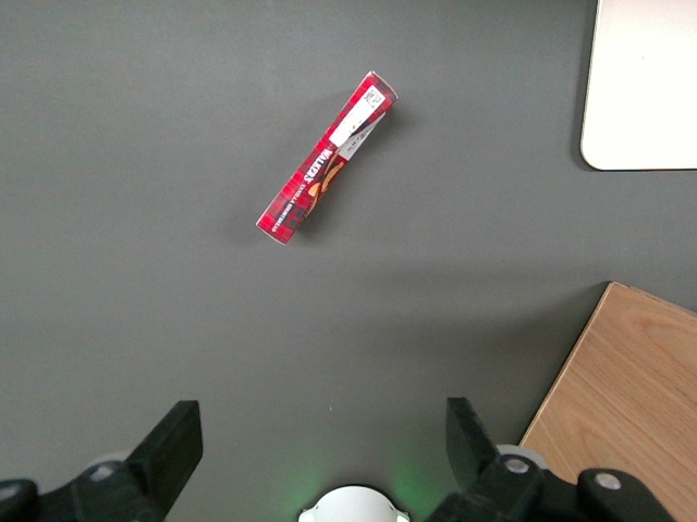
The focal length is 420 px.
Judging from the image, the red cookie box is about 8.4 in long.
